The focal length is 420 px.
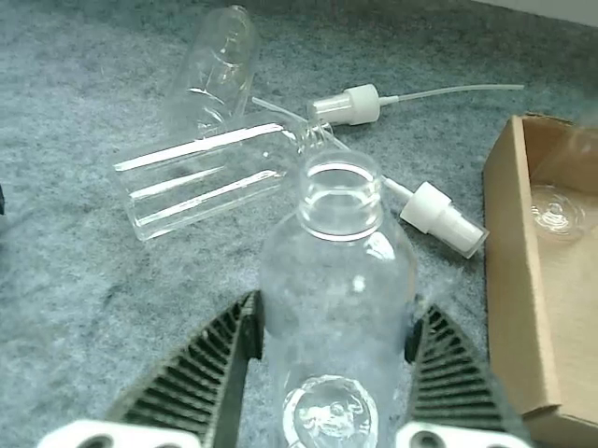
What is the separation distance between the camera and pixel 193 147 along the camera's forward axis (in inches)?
8.14

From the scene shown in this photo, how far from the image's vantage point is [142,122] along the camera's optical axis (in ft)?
0.84

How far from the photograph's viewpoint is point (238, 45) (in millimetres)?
308

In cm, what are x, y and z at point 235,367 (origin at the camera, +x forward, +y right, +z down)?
(9.9, -1.7, 3.3)

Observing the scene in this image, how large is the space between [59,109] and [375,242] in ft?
0.78

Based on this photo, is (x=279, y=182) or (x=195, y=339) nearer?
(x=195, y=339)

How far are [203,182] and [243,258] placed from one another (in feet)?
0.18

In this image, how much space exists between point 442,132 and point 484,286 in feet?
0.37

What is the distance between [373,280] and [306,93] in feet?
0.69

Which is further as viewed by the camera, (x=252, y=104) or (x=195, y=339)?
(x=252, y=104)

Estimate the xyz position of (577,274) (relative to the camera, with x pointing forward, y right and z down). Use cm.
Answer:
(22.4, 14.2, 2.7)

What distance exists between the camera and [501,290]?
0.645 feet

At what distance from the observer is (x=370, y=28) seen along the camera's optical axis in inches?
13.52

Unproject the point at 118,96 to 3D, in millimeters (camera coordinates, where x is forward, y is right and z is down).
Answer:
(267, -121, -81)

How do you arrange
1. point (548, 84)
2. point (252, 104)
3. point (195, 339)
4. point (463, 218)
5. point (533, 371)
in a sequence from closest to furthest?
point (195, 339), point (533, 371), point (463, 218), point (252, 104), point (548, 84)

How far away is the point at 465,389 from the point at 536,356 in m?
0.09

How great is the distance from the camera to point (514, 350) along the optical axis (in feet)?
0.57

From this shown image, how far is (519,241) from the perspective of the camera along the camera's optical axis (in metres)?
0.19

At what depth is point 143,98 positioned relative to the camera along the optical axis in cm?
26.9

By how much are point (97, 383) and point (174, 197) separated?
9.8 cm

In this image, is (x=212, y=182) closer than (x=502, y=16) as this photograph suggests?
Yes

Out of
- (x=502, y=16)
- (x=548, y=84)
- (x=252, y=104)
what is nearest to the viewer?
(x=252, y=104)

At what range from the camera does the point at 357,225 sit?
10.2cm
